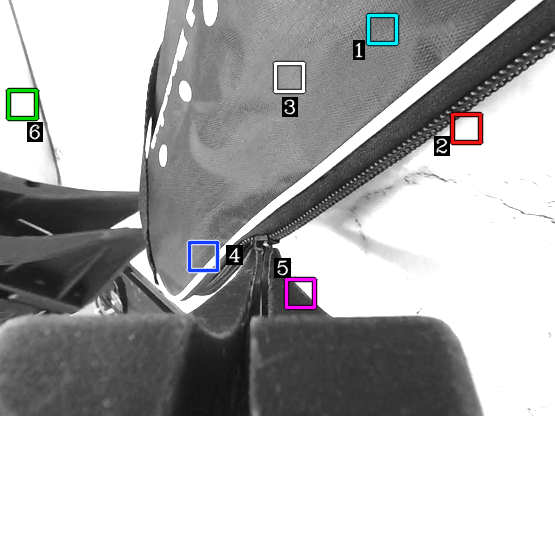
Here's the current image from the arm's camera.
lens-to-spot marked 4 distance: 17 centimetres
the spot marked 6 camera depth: 39 centimetres
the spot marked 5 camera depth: 9 centimetres
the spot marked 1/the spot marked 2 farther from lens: the spot marked 2
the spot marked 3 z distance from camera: 11 centimetres
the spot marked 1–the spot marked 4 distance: 12 centimetres
